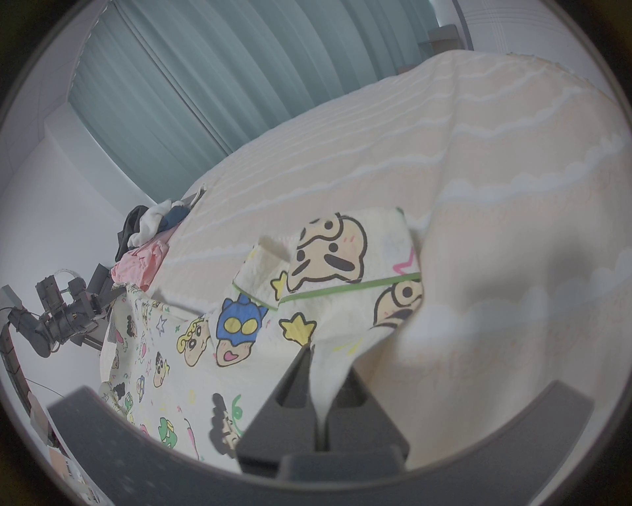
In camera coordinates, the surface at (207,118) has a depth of 97cm.
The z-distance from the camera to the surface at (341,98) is 57cm.
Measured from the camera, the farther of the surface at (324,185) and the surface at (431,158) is the surface at (324,185).
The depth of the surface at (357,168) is 18cm.
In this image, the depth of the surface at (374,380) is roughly 7cm.
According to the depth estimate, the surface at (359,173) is 17cm from the camera.
